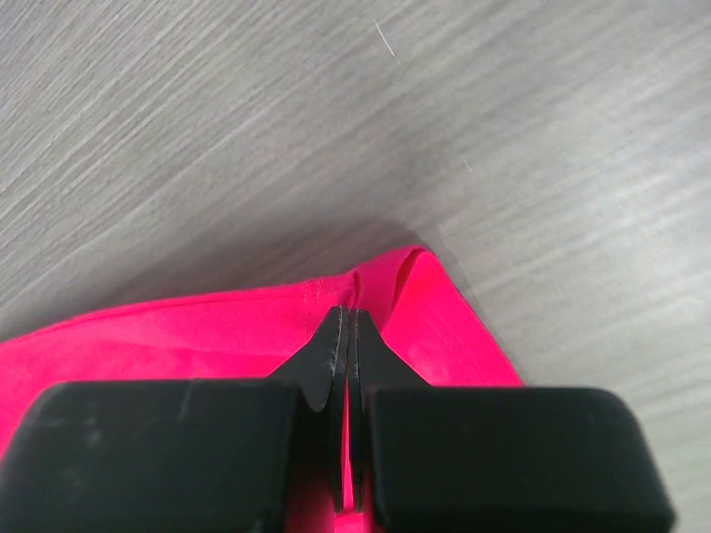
point (614,406) distance to camera = 3.4 centimetres.
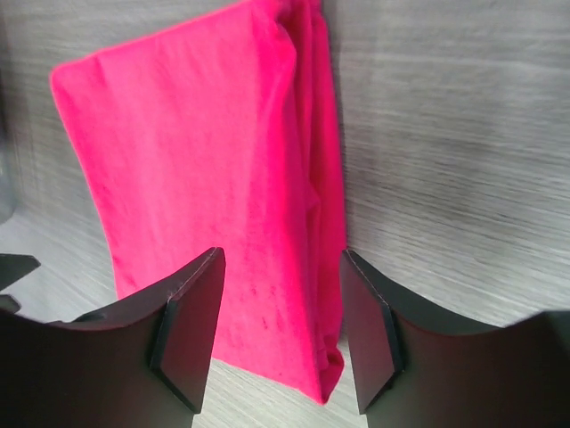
point (106,228) distance to camera = 28.8 centimetres.
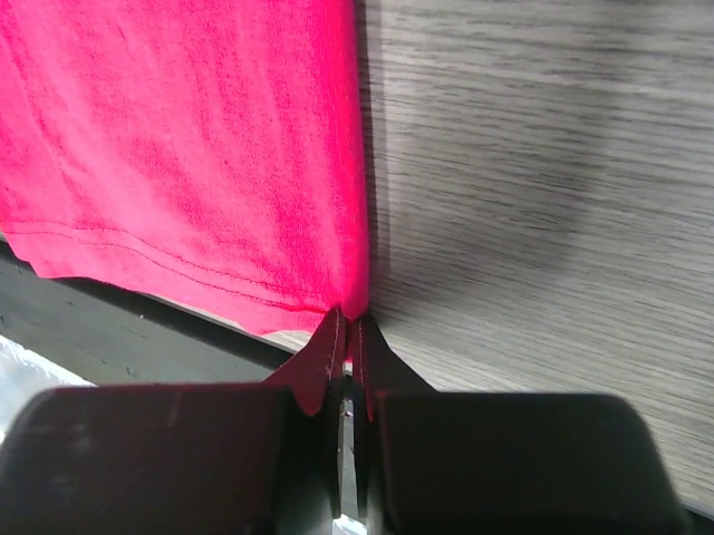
point (686,315) distance to camera = 9.9 centimetres.
